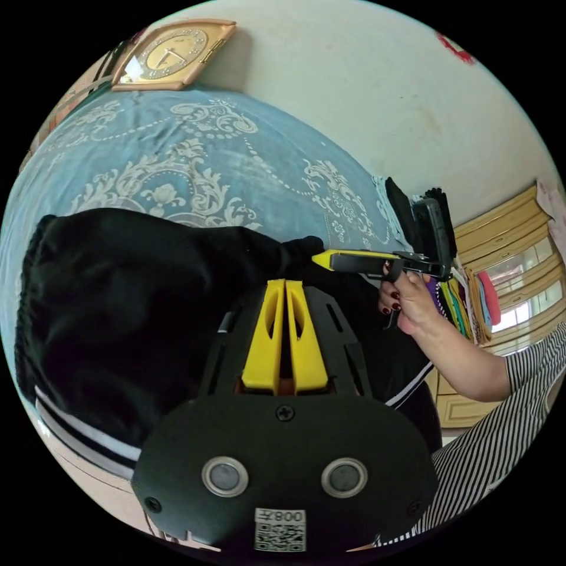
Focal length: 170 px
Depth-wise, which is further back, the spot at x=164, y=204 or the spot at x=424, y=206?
the spot at x=424, y=206

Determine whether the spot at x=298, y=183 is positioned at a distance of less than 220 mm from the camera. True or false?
false

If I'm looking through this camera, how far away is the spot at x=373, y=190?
789 mm

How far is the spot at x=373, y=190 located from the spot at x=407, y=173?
501 mm

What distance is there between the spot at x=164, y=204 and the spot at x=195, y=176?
93 mm

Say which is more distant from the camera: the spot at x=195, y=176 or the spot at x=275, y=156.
the spot at x=275, y=156

